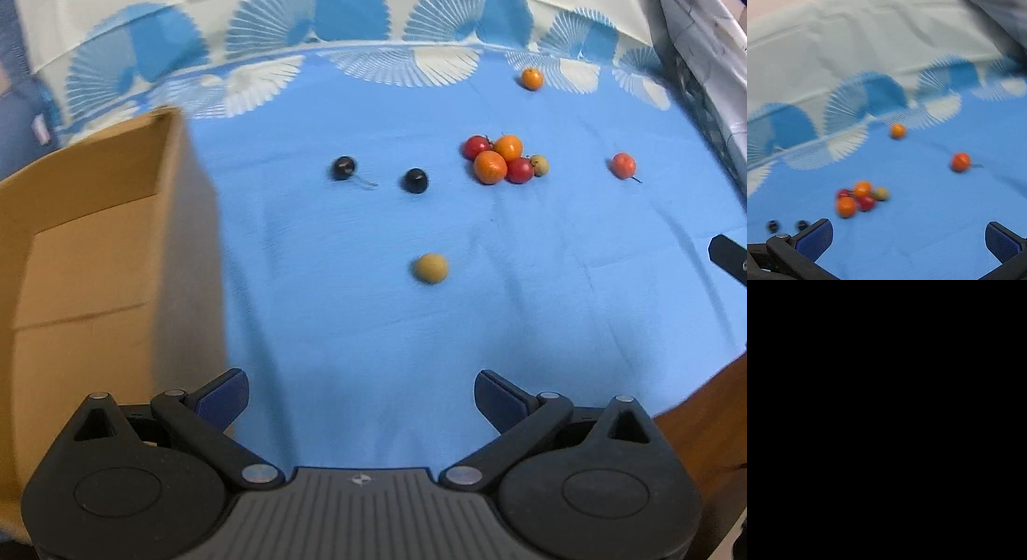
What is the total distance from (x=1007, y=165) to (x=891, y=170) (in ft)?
0.81

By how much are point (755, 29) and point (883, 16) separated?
39.6 cm

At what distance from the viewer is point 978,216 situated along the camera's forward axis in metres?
0.34

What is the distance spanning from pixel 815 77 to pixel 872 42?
0.20 metres

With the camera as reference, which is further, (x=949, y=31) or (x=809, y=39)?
(x=949, y=31)

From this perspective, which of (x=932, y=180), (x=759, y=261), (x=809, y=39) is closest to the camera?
(x=759, y=261)

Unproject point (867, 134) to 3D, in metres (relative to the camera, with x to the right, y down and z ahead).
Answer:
(-0.055, -0.018, 0.666)

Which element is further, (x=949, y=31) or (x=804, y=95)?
(x=949, y=31)

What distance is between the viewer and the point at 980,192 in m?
0.39

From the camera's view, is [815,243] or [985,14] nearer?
[815,243]

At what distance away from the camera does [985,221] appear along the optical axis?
0.33 m

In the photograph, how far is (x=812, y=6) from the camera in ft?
1.99

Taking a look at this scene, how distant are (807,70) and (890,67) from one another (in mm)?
249

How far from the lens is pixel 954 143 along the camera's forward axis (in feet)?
1.76

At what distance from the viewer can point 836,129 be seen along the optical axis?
2.322ft

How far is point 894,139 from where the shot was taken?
2.017 ft

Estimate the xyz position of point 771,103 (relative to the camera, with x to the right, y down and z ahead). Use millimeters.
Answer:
(-344, -116, 632)

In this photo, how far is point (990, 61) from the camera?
788 mm

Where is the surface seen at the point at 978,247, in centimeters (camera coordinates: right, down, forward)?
(13.0, 15.4, 29.5)

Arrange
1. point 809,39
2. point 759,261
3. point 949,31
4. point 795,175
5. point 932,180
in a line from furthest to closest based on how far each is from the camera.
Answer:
point 949,31 > point 809,39 > point 795,175 > point 932,180 > point 759,261

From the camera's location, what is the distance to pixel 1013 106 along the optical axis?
63.1 centimetres

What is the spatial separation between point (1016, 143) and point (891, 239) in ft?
1.17

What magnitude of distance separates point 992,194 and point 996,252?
30.3 centimetres
